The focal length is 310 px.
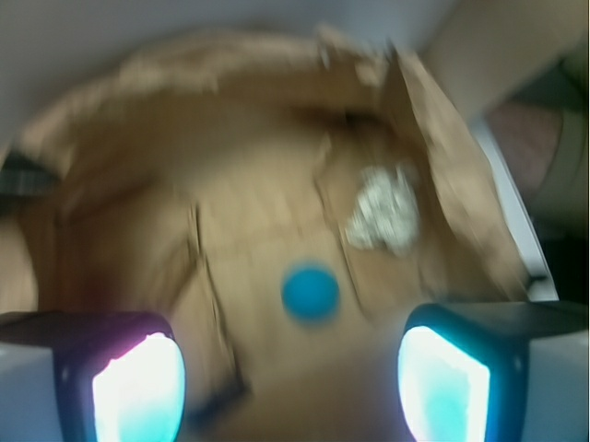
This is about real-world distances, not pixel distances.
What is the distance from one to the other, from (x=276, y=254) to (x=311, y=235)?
31 millimetres

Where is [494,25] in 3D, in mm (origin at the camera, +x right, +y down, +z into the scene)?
(144, -134, 185)

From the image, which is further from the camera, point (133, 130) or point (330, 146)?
point (330, 146)

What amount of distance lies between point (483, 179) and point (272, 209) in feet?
0.46

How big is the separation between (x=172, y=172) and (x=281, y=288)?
12.1 cm

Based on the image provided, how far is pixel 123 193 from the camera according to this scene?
0.732 ft

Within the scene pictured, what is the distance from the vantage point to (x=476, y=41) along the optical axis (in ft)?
0.67

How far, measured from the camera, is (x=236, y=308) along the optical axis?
223 millimetres

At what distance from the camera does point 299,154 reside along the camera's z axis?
0.803 ft

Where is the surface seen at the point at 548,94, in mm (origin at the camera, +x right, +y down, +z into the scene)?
(351, -172, 359)

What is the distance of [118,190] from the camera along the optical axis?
222 mm

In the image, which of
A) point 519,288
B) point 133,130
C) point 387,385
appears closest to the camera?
point 519,288

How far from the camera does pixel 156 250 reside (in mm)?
221

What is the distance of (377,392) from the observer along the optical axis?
0.730 ft

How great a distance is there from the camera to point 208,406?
0.21m

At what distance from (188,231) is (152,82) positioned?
4.36 inches

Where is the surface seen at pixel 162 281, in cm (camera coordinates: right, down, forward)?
(-8.2, 3.9, 21.1)

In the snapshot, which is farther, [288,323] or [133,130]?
[288,323]

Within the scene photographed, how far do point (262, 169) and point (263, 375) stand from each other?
15.4 centimetres

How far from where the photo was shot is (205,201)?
23.3cm

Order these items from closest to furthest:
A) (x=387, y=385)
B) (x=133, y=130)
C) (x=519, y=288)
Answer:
(x=519, y=288) → (x=133, y=130) → (x=387, y=385)

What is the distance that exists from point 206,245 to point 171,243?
2.6cm

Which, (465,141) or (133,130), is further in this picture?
(133,130)
